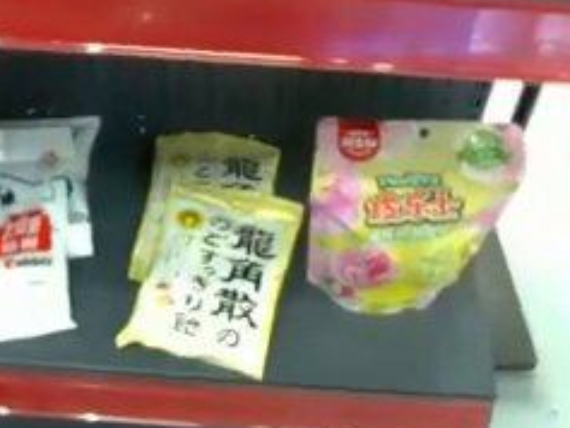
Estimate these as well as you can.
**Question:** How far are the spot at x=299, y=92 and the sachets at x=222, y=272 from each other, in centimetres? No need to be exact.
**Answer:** The Euclidean distance from the spot at x=299, y=92 to the sachets at x=222, y=272 measures 21 cm.

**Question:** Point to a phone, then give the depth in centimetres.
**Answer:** I don't see the phone anywhere in the frame.

